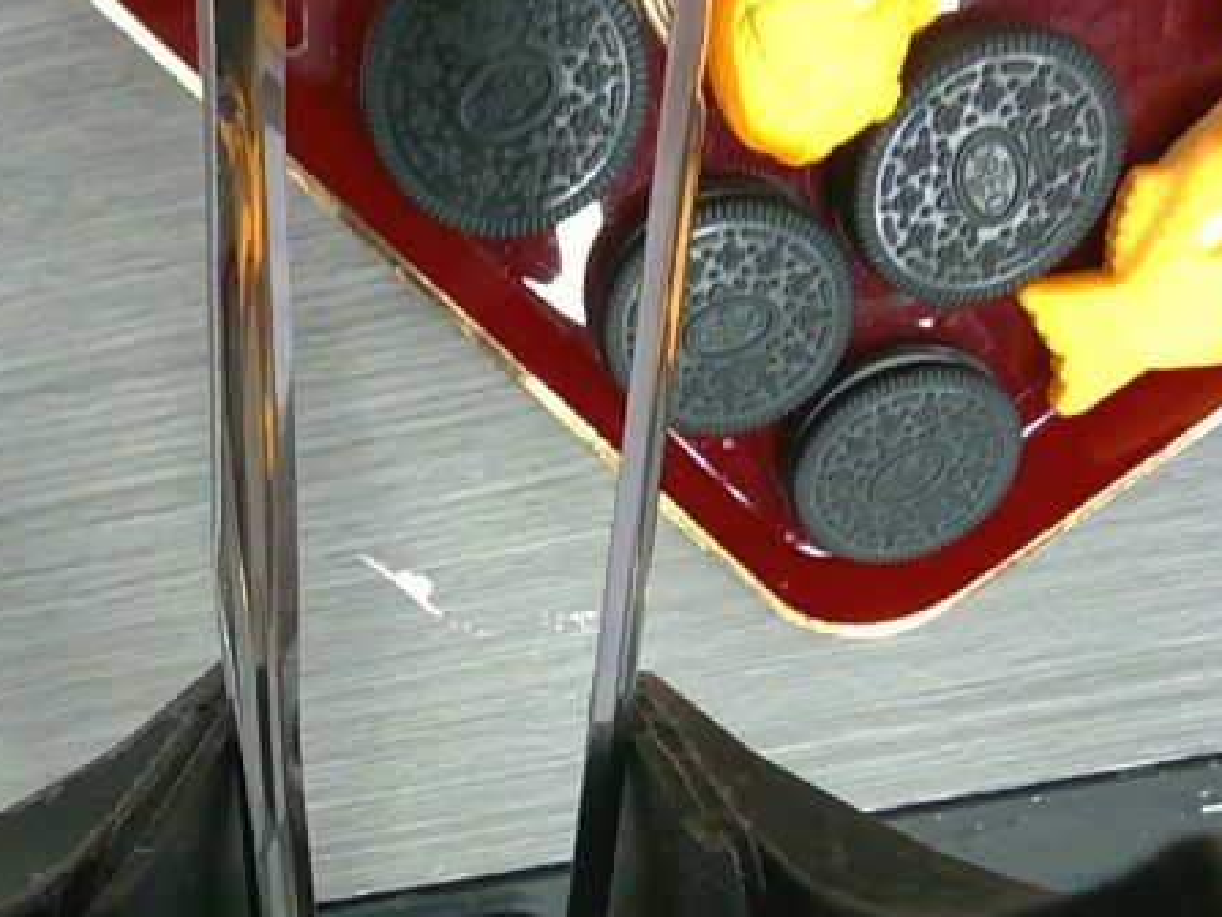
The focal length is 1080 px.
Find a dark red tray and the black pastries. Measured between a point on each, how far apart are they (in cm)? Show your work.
Dark red tray: pixel (405, 260), depth ≈ 17.5 cm
Black pastries: pixel (503, 77), depth ≈ 16.6 cm
Offset across the image ≈ 3.0 cm
Depth offset = 17.5 − 16.6 = 0.9 cm
Straight-line distance = √(offset across the image² + depth offset²) = √(3.0² + 0.9²) = 3.1 cm
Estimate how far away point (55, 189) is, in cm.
18.6
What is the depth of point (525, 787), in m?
0.276
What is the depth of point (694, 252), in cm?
18.2
